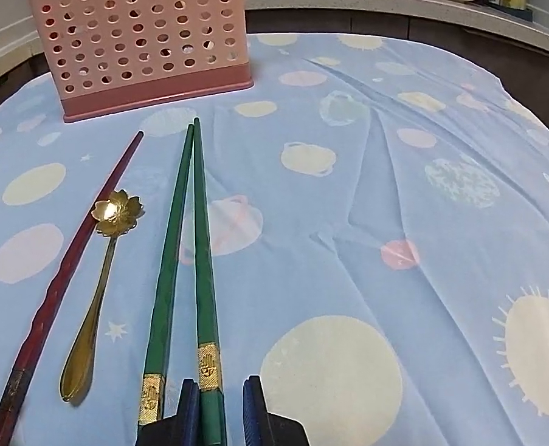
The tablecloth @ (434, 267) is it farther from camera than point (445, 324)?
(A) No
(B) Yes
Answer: B
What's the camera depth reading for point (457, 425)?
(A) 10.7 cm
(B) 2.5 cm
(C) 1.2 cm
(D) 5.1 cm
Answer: A
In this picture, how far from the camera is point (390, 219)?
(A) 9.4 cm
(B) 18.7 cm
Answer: B
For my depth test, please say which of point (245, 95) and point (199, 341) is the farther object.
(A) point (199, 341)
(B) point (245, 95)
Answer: B
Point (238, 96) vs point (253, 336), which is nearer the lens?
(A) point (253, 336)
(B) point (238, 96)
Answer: A
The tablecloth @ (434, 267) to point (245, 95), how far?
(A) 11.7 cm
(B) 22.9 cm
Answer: B
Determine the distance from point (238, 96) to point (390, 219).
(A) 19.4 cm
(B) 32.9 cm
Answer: A
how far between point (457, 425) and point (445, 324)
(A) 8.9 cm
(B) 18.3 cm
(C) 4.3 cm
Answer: C
